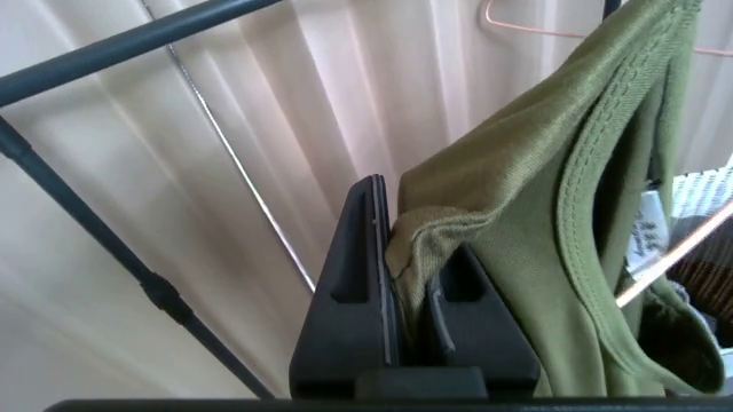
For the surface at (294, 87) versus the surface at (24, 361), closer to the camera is the surface at (294, 87).
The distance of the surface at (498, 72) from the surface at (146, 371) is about 1.037m.
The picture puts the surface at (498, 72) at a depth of 0.736m.
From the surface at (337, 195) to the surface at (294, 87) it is 0.246m.
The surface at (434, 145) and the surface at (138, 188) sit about 0.555m from each other.
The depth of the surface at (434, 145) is 0.773m.
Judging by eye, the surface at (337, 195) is 0.789m from the camera.
